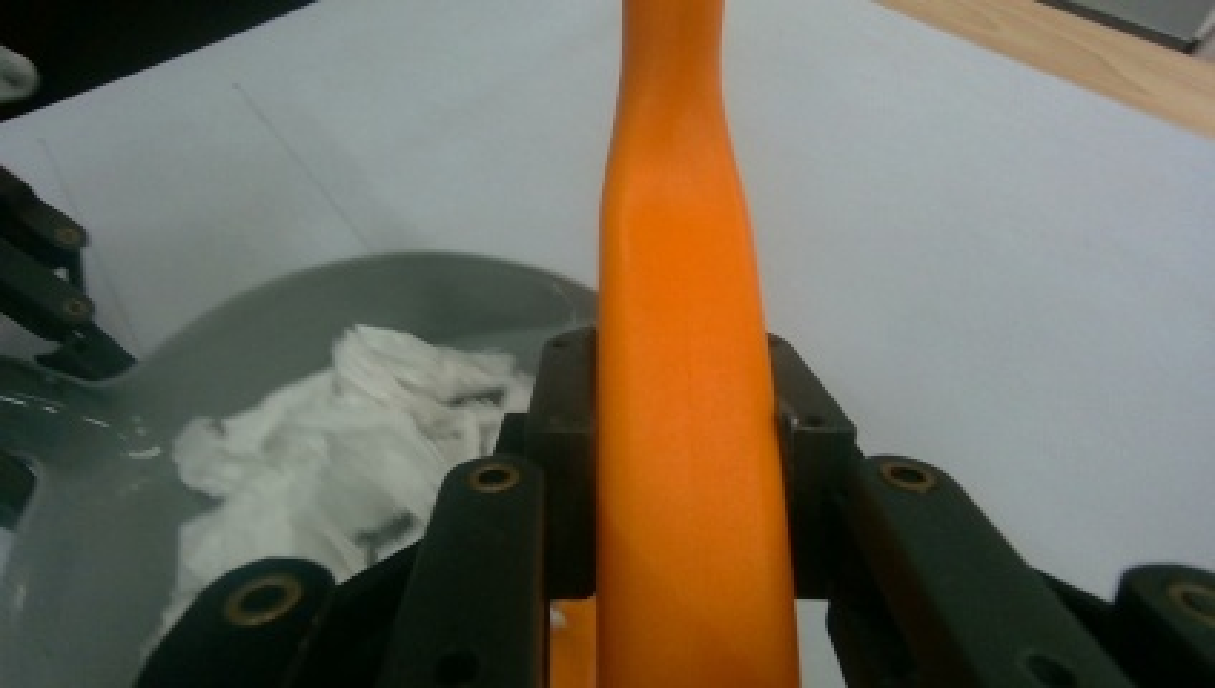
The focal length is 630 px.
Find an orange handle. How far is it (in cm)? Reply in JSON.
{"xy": [697, 629], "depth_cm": 6.8}
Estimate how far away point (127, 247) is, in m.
0.265
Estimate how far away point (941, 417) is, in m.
0.200
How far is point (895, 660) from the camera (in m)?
0.061
